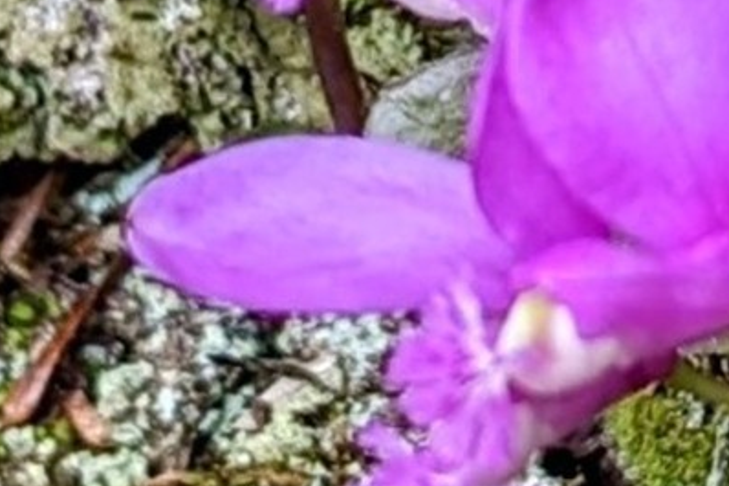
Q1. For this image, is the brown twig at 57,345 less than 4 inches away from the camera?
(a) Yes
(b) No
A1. b

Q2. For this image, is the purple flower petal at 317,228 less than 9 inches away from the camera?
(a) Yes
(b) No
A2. a

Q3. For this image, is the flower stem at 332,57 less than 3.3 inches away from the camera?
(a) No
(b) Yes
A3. a

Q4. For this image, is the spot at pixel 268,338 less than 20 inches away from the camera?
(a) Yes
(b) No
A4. a

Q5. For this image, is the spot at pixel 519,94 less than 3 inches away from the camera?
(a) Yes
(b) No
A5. b

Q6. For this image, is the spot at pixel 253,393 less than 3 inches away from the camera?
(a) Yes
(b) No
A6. b

